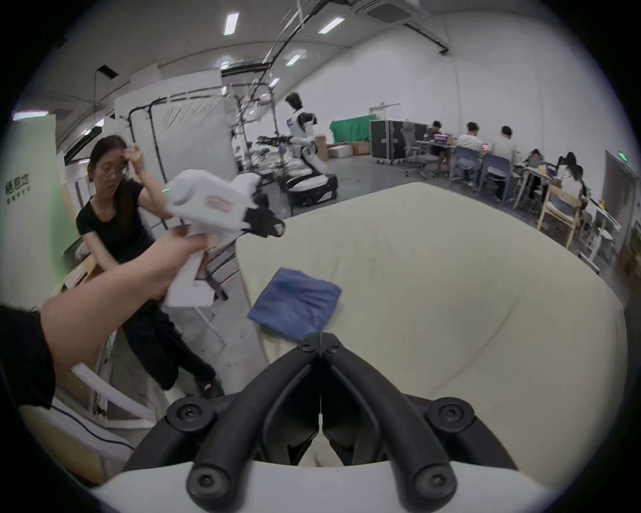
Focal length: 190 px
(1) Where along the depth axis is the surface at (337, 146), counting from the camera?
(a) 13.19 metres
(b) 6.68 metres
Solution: b
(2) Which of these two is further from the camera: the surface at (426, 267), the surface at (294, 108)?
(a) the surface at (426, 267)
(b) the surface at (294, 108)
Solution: b
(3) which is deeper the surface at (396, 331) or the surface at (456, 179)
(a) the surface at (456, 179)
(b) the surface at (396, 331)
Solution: a
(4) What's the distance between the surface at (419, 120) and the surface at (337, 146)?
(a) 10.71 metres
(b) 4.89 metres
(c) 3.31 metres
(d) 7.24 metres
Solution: c
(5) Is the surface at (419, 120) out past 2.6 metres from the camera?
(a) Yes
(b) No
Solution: a
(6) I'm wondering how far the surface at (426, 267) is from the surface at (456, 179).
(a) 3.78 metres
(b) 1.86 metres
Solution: a
